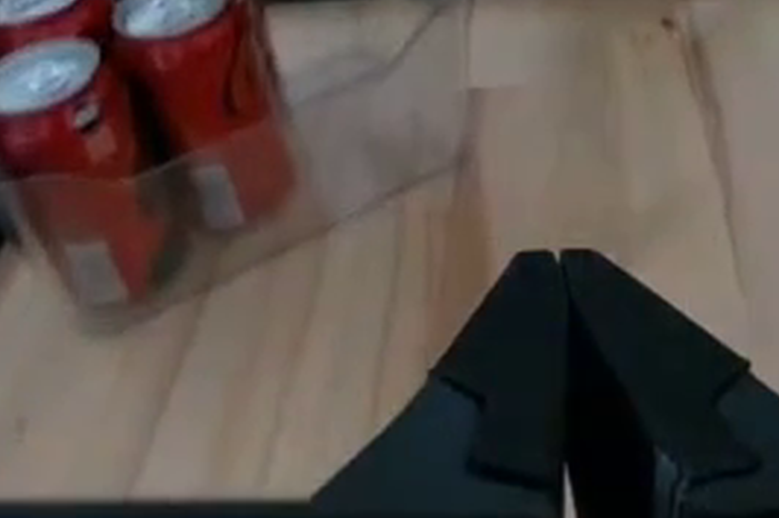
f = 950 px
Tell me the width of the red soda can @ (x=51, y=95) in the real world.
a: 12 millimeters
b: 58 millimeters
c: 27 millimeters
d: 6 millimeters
b: 58 millimeters
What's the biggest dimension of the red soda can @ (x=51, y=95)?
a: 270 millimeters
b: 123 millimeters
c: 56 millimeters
b: 123 millimeters
